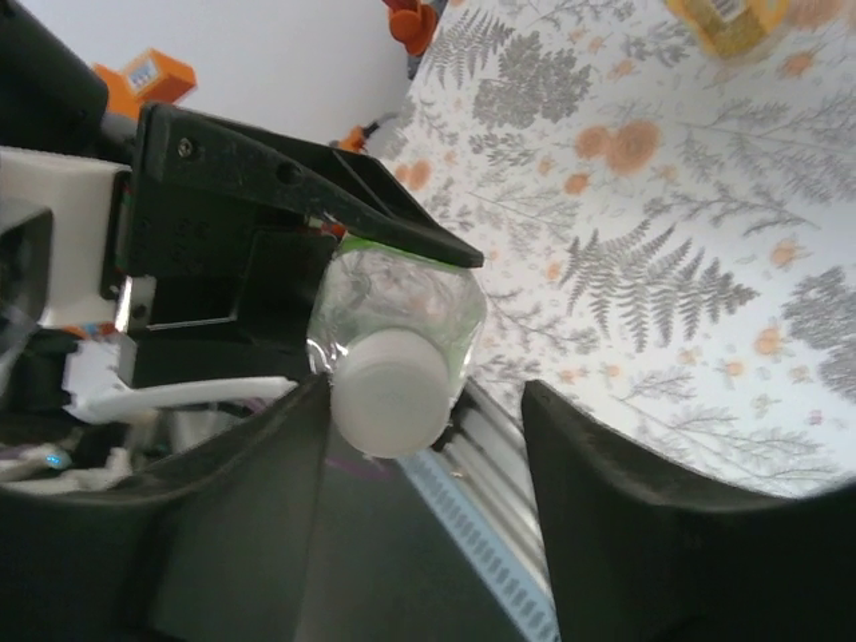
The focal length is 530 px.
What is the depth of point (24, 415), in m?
0.433
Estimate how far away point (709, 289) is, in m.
0.373
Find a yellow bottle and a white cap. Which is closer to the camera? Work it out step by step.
Yellow bottle: at (736, 30), depth ≈ 34.7 cm
White cap: at (391, 400), depth ≈ 13.5 cm
Comparison: 13.5 < 34.7
Closer to the camera: white cap
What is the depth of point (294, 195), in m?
0.188
